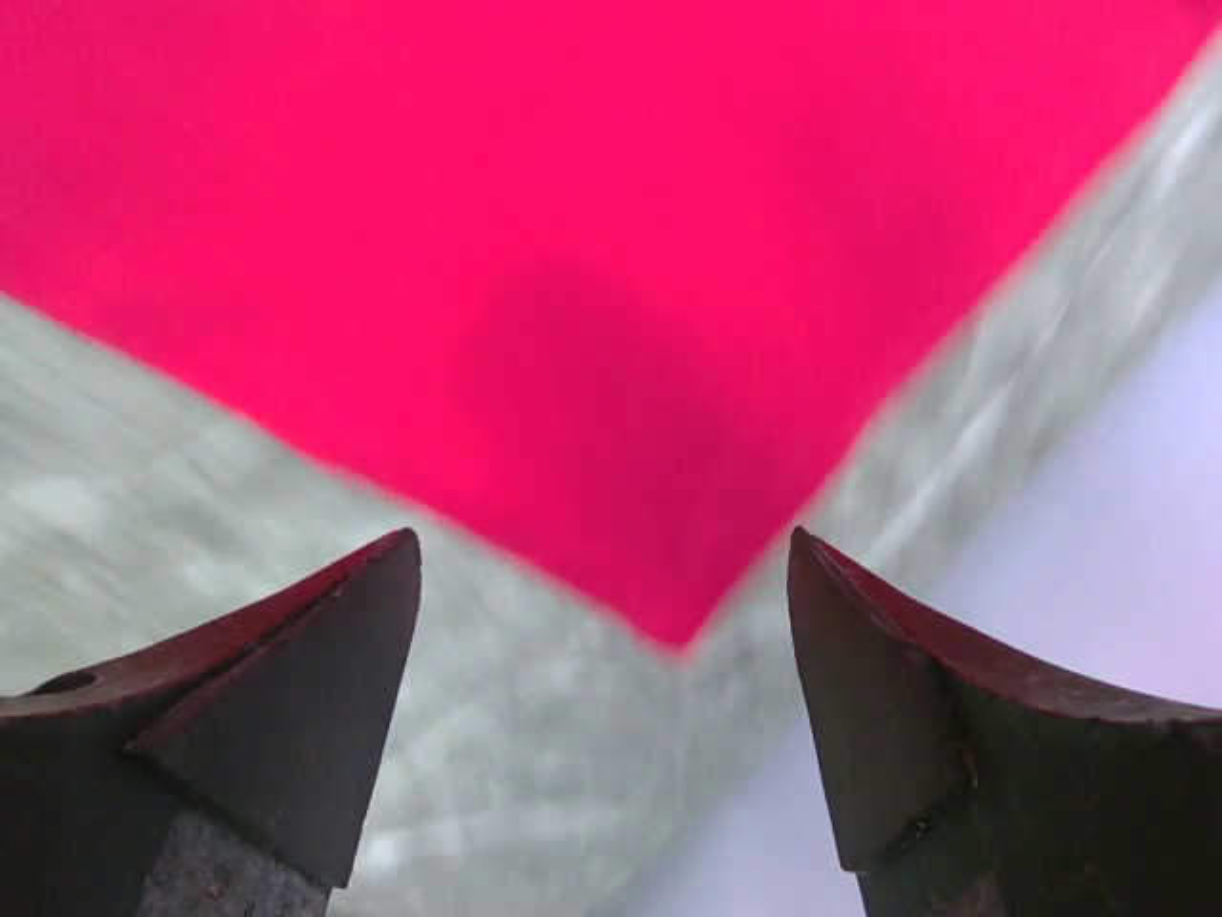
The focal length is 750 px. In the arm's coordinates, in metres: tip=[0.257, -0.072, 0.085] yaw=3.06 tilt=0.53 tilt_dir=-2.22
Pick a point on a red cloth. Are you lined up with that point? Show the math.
Red cloth: pixel (583, 272)
Going straight down, the gripper lands at: (530, 410)
Error right in the image ≈ 0.017 m
Error up in the image ≈ 0.039 m
Image right, in the arm's axes = (cos(yaw), sin(yaw)) = (cos(3.06), sin(3.06)) = (-0.997, 0.082)
Image up, in the arm's axes = (-sin(yaw), cos(yaw)) = (-0.082, -0.997)
Move = error right × image right + error up × image up = 0.017 × (-0.997, 0.082) + 0.039 × (-0.082, -0.997) = (-0.020, -0.037) m
Goal = tip + move = (0.257, -0.072) + (-0.020, -0.037) = (0.237, -0.109) m
Distance to move = √((-0.020)² + (-0.037)²) = 0.042 m
Lined up (within 0.02 m)? 0.042 ≥ 0.02, so no
